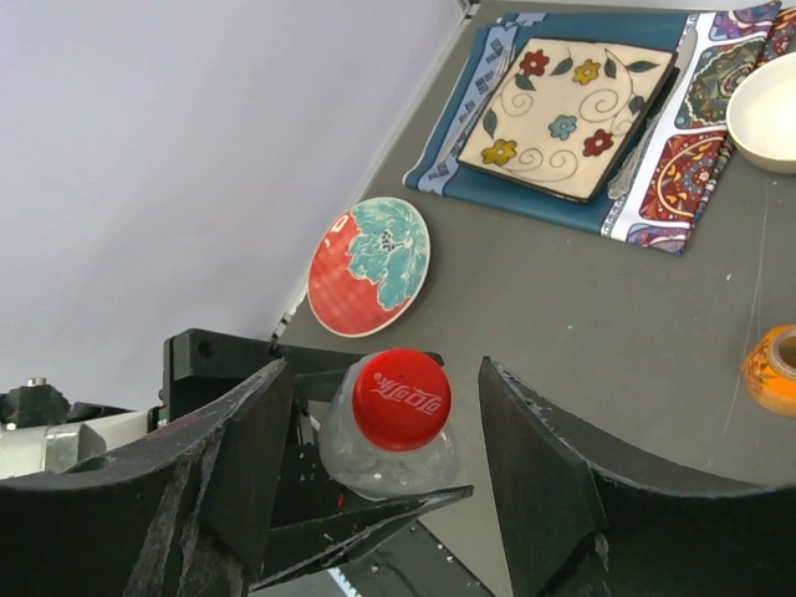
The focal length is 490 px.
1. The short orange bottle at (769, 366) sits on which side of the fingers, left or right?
Right.
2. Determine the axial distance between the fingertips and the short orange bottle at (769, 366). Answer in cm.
11.7 cm.
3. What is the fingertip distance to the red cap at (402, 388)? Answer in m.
0.009 m.
